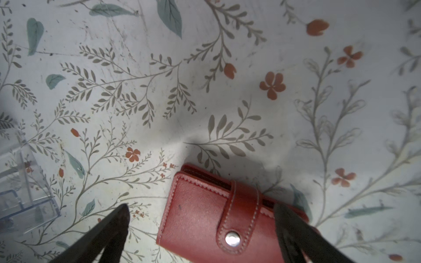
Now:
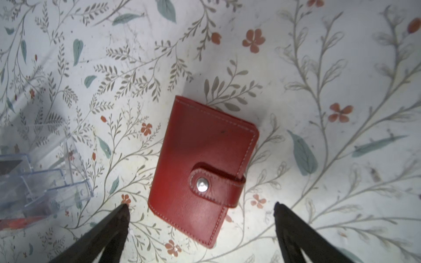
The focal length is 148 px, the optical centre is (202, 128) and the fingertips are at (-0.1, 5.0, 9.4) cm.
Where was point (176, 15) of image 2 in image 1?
[182, 27]
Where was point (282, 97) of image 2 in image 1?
[291, 151]
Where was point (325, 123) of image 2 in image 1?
[328, 185]
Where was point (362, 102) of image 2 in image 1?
[365, 171]
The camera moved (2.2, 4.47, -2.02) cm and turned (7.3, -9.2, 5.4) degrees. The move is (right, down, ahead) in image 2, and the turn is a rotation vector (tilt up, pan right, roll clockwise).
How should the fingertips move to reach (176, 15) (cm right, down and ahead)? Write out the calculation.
Same point in image 1: (182, 27)
Lens distortion: small
With the camera's turn undone = (182, 27) rotated by (-7.3, 9.2, -5.4) degrees = (199, 55)
Disparity in y = 55 − 15 = 40 px
Pixels from centre = 55 − 128 = -73 px
Depth = (focal length × move down − pixels from centre × move ahead) ÷ disparity = (148 × 4.47 − (-73) × (-2.02)) ÷ 40 = (661.56 − 147.46) ÷ 40 = 514.1 ÷ 40 = 12.9 cm
Right of the camera ≈ -2.3 cm
Down from the camera ≈ -9.3 cm
Offset = (right, down, depth) − fingertips = (-2.3, -9.3, 12.9) − (-0.1, 5.0, 9.4) = (-2.2, -14.3, 3.5) cm
Between the fingers? no
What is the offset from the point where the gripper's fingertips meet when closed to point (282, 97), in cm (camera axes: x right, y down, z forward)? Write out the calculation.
Same point in image 1: (291, 151)
Lens distortion: small
With the camera's turn undone = (291, 151) rotated by (-7.3, 9.2, -5.4) degrees = (333, 164)
Disparity in y = 164 − 97 = 67 px
Pixels from centre = 164 − 128 = 36 px
Depth = (focal length × move down − pixels from centre × move ahead) ÷ disparity = (148 × 4.47 − 36 × (-2.02)) ÷ 67 = (661.56 − (-72.72)) ÷ 67 = 734.28 ÷ 67 = 11.0 cm
Right of the camera = (x − centre x) × depth ÷ focal length = (282 − 202) × 11.0 ÷ 148 = 5.9 cm
Down from the camera = (y − centre y) × depth ÷ focal length = (97 − 128) × 11.0 ÷ 148 = -2.3 cm
Offset = (right, down, depth) − fingertips = (5.9, -2.3, 11.0) − (-0.1, 5.0, 9.4) = (6.0, -7.3, 1.6) cm
Between the fingers? no
